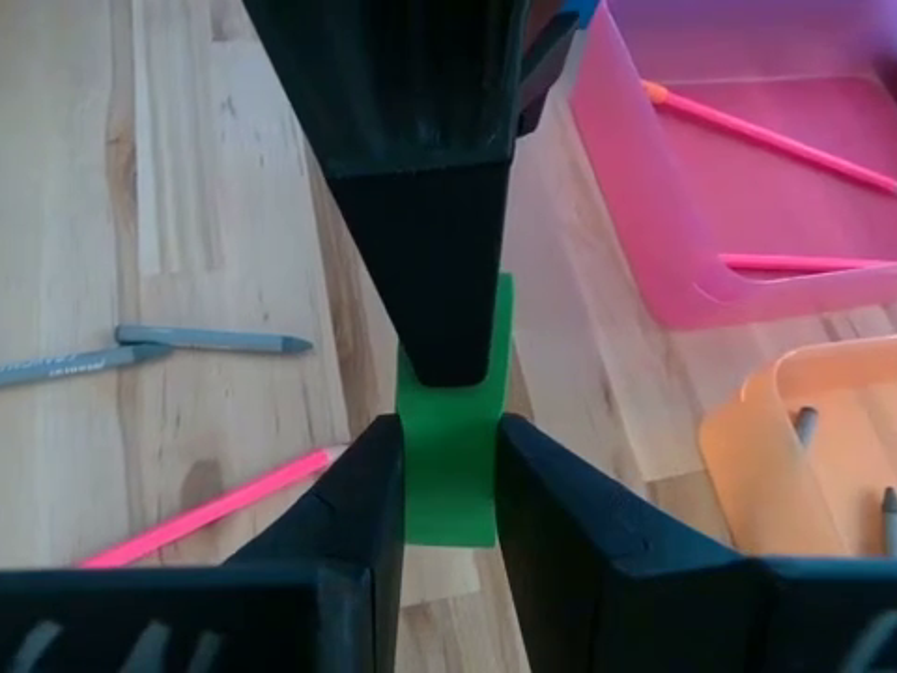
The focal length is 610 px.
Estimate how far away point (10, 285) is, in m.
0.28
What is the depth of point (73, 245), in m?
0.29
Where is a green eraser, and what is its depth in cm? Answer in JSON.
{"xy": [453, 496], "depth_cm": 10.2}
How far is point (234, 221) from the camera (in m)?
0.31
